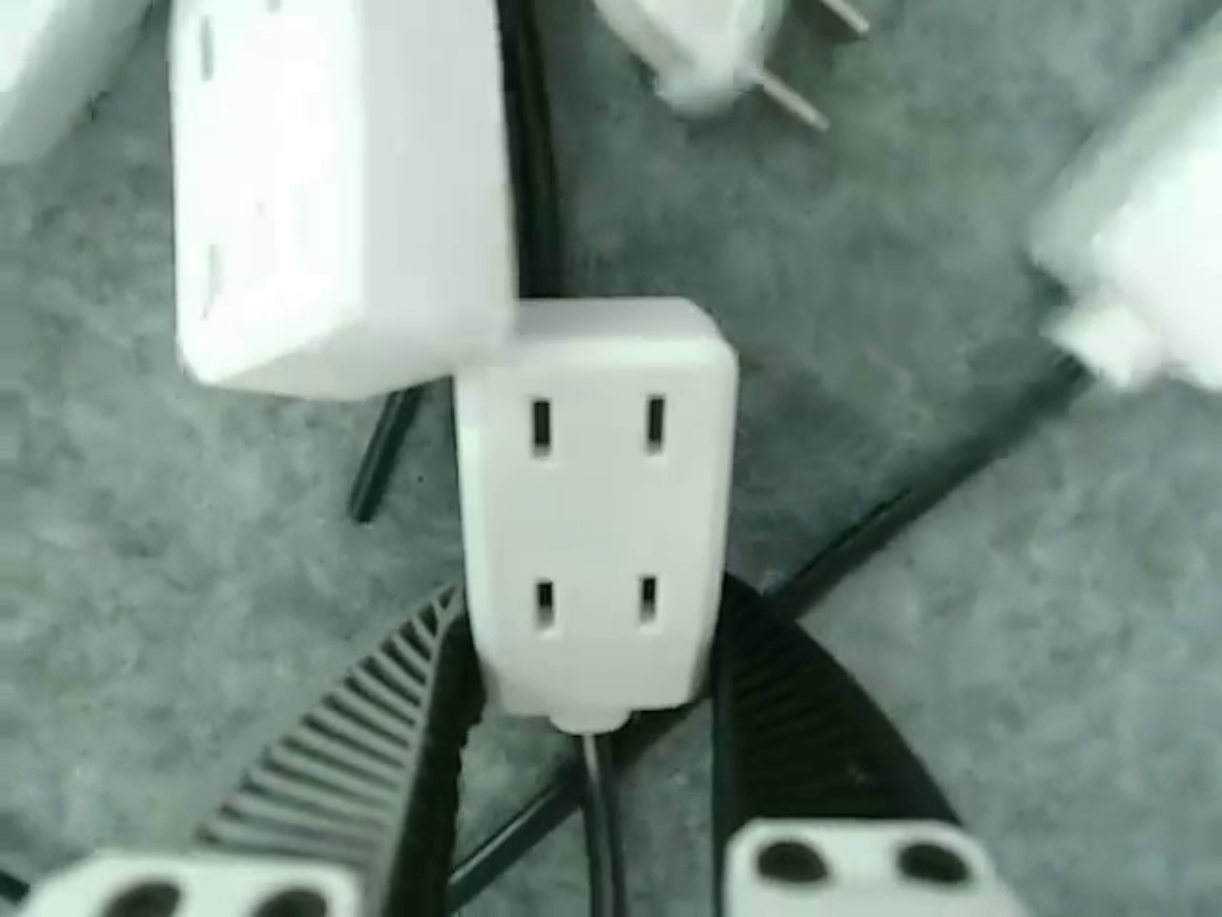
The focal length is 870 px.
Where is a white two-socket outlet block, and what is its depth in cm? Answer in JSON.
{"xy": [596, 428], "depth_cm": 9.2}
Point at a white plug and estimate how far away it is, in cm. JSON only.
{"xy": [707, 48], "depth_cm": 9.8}
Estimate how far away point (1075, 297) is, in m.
0.115
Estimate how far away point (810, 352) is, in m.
0.119
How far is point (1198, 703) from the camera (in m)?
0.134
